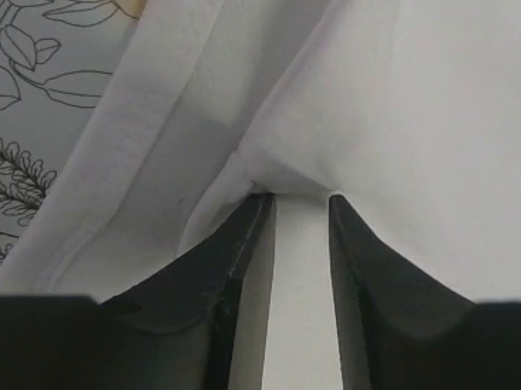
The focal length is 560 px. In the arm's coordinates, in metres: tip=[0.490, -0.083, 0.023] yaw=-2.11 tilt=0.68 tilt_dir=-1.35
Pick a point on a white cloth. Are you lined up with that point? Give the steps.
White cloth: at (333, 40)
Where the gripper would land if lowered vertically: (282, 191)
Offset right in the image ~ 0.012 m
Offset up in the image ~ 0.042 m
Image right, in the arm's axes = (cos(yaw), sin(yaw)) = (cos(-2.11), sin(-2.11)) = (-0.513, -0.858)
Image up, in the arm's axes = (-sin(yaw), cos(yaw)) = (0.858, -0.513)
Move = offset right * image right + offset up * image up = 0.012 * (-0.513, -0.858) + 0.042 * (0.858, -0.513) = (0.030, -0.032) m
Target = tip + move = (0.490, -0.083) + (0.030, -0.032) = (0.520, -0.115) m
Distance to move = sqrt(0.030**2 + (-0.032)**2) = 0.044 m
Lined up (within 0.02 m)? 0.044 >= 0.02, so no
